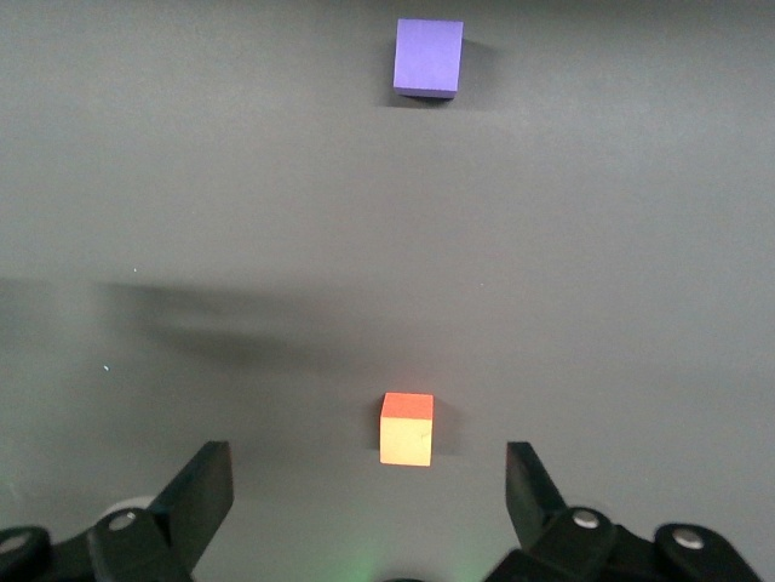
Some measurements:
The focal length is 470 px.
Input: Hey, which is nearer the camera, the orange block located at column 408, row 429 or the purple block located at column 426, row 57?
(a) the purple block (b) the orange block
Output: a
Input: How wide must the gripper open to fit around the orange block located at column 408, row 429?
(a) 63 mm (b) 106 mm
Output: a
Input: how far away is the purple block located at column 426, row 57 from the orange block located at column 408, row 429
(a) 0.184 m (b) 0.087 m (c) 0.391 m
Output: c
